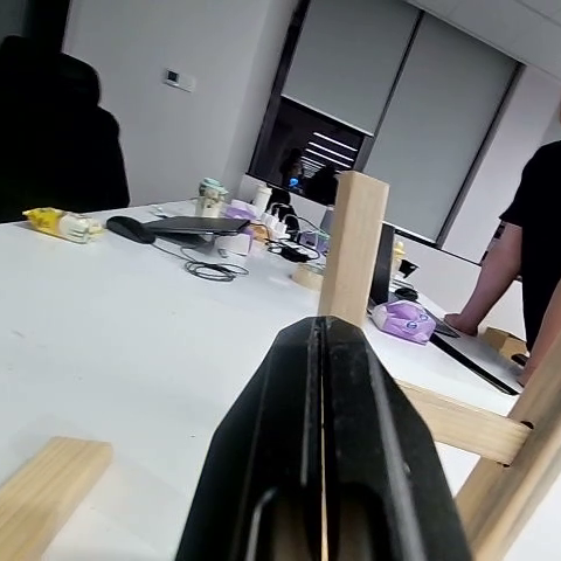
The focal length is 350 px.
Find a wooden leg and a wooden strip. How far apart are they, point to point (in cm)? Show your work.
Wooden leg: at (361, 193), depth ≈ 15.8 cm
Wooden strip: at (19, 520), depth ≈ 17.7 cm
Difference across the image ≈ 23.2 cm
Depth difference = 17.7 - 15.8 = 1.9 cm
Distance = sqrt(difference across the image^2 + depth difference^2) = sqrt(23.2^2 + 1.9^2) = 23.3 cm
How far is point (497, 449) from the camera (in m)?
0.205
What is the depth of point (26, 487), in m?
0.193
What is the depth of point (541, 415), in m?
0.206
